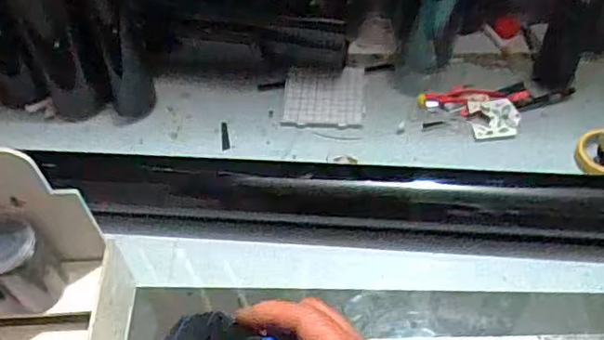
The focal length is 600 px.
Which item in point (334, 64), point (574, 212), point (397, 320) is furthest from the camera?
point (334, 64)

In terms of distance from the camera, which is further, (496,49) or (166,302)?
(496,49)

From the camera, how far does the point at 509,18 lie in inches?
45.69

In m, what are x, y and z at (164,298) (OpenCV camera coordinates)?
(-0.206, 0.192, 0.904)

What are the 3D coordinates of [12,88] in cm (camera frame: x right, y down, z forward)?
(-54.0, -15.2, 112.8)

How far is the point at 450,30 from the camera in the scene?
1.08 meters

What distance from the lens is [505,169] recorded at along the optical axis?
1.04 m

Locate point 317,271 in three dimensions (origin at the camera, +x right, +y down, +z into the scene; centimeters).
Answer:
(2.3, 15.1, 89.8)

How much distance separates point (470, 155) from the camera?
105.2 cm

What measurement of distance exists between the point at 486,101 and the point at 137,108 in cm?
63.3

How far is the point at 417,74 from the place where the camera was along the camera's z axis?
3.658 feet

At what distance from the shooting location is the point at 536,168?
1036 millimetres

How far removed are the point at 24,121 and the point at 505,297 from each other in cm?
88.3

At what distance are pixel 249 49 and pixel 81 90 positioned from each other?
0.31 meters

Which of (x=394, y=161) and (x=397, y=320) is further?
(x=394, y=161)

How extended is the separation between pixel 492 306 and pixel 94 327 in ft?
1.77

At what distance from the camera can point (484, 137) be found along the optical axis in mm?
1060

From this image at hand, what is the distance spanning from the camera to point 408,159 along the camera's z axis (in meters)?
1.05

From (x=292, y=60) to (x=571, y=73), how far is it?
0.51 meters

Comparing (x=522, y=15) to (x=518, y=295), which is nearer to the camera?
(x=518, y=295)

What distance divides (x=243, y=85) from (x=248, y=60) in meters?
0.05

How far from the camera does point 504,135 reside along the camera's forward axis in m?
1.06

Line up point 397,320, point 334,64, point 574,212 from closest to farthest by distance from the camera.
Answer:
point 397,320
point 574,212
point 334,64
